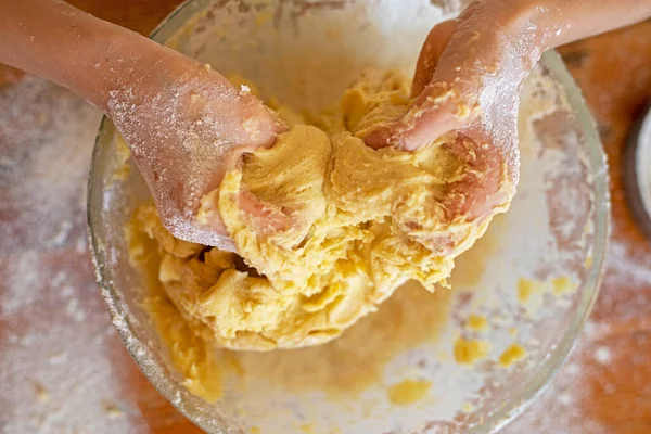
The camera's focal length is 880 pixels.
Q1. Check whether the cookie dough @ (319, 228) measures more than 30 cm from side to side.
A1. No.

